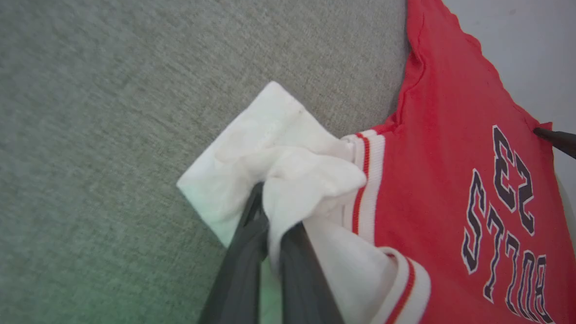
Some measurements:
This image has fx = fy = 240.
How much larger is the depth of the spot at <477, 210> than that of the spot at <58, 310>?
It's 4.4 in farther away.
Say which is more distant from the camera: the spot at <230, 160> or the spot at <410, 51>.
The spot at <410, 51> is farther.
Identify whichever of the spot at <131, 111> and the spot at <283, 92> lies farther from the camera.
The farther one is the spot at <283, 92>.
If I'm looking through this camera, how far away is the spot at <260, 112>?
Its depth is about 3.9 in.
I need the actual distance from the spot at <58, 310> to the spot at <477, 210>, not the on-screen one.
Roughly 9.2 in.
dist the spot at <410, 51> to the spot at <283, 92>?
They're about 4.5 in apart.
